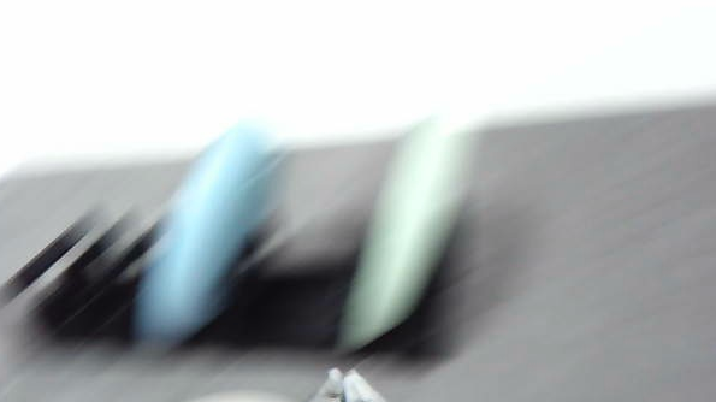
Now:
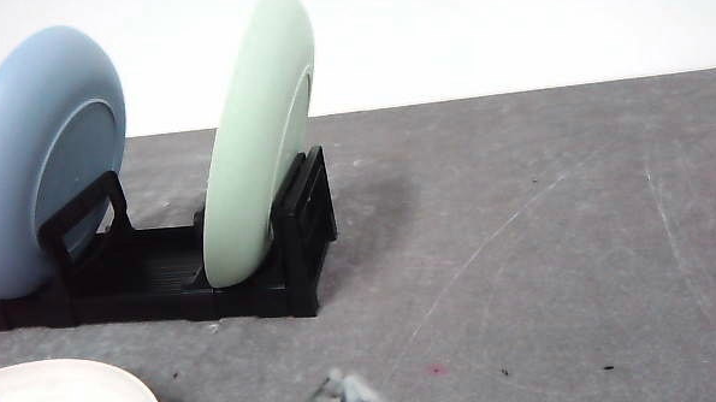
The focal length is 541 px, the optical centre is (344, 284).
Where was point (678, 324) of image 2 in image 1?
out of view
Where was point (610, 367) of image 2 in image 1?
out of view
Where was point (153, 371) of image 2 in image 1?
out of view
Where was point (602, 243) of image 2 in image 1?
out of view
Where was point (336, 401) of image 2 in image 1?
on the gripper
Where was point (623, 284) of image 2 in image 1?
out of view
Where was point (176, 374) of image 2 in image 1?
out of view
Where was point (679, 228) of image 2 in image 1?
out of view
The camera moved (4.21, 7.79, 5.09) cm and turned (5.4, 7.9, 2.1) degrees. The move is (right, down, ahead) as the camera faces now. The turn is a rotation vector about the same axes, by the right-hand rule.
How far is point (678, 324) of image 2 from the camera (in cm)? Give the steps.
Match in image 1: out of view, so can't triangulate
Depth ≈ 30.8 cm
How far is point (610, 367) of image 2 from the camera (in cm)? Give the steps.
Match in image 1: out of view, so can't triangulate
Depth ≈ 28.9 cm
